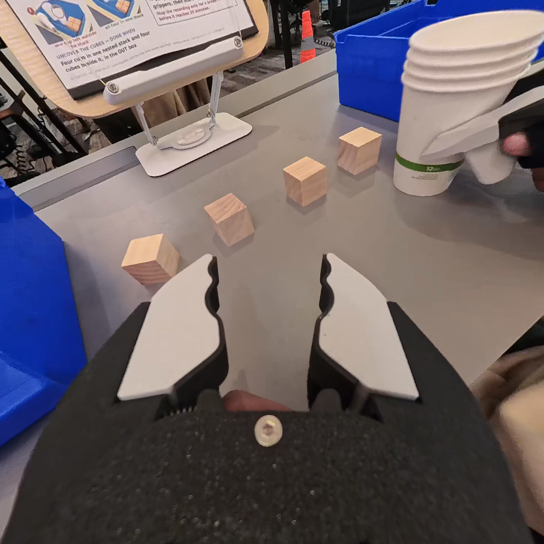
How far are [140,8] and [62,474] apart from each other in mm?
472

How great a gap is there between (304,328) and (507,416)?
6.88 inches

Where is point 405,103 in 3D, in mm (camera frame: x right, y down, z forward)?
(129, -163, 220)

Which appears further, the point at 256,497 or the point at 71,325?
the point at 71,325

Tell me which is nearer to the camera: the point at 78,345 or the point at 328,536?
the point at 328,536

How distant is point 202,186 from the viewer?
14.61 inches

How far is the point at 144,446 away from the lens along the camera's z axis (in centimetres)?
4.7

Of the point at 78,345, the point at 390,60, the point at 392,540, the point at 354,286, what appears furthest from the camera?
the point at 390,60

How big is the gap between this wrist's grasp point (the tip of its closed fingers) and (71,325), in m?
0.23

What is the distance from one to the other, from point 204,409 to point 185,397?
1.2cm

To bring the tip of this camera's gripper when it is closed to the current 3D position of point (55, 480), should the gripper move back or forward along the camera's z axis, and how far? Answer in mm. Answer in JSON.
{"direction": "back", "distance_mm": 98}

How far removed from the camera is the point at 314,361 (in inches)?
2.93

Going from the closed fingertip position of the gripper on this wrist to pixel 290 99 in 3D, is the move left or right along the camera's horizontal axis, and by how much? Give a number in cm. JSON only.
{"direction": "right", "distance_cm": 4.3}

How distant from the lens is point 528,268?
7.67 inches

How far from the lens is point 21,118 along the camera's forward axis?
5.733 feet

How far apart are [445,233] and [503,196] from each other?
0.280ft

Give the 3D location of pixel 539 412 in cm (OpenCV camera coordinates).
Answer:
(21.0, 11.0, 17.9)

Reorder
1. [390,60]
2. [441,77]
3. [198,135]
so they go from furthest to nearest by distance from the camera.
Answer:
[198,135] > [390,60] > [441,77]

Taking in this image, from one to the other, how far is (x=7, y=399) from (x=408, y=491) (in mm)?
238

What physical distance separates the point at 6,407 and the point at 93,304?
4.91 inches

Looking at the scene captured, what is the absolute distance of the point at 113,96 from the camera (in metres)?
0.30

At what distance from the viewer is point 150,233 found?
322 mm

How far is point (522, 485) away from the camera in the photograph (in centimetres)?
16.3

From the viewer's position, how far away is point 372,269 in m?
0.22

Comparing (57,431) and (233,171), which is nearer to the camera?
(57,431)

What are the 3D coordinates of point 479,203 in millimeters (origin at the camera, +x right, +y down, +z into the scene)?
(223, -73, 246)

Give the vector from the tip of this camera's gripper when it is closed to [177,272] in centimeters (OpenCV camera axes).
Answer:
(-11.0, 1.0, 12.4)
